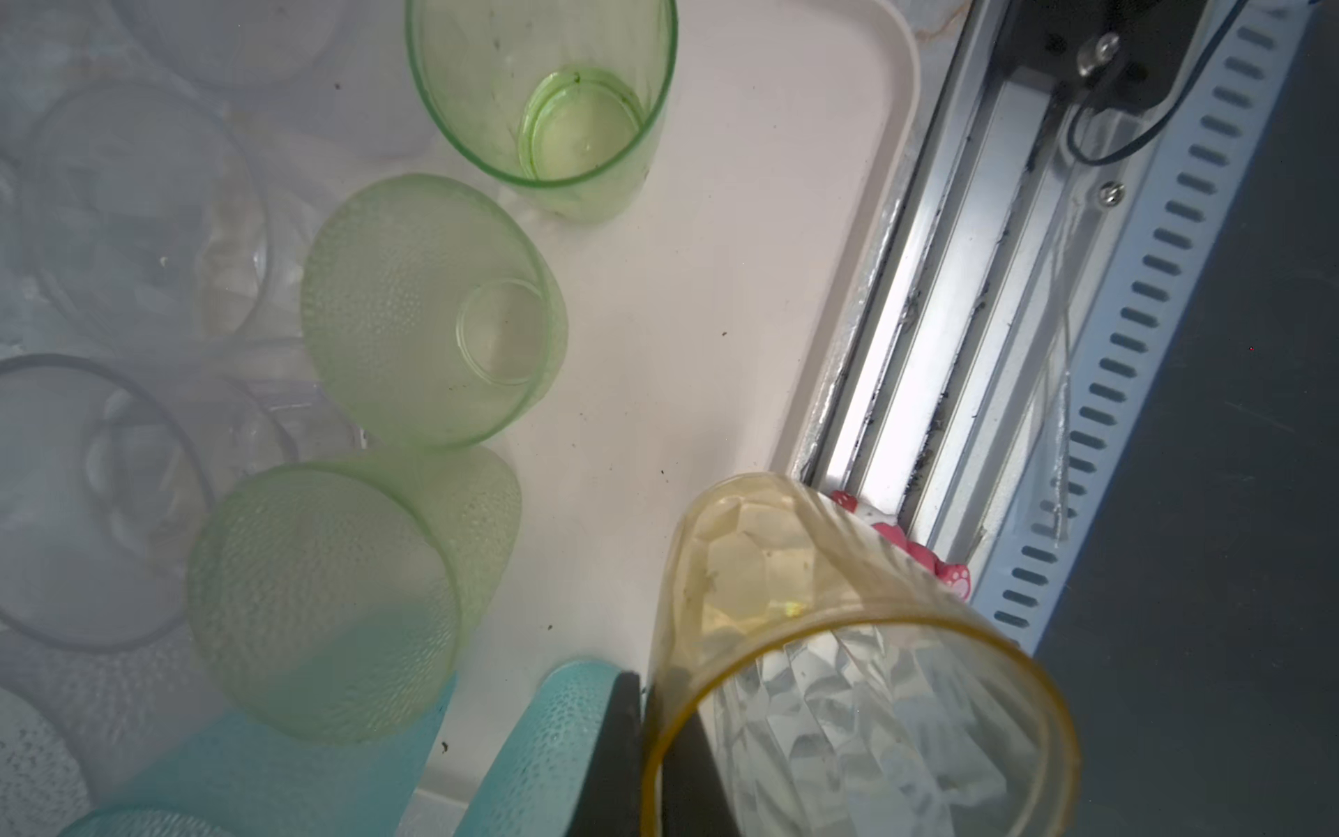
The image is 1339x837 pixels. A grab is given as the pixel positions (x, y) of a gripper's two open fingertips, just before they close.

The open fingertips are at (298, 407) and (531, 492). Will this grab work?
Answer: Yes

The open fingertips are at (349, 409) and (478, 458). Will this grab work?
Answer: No

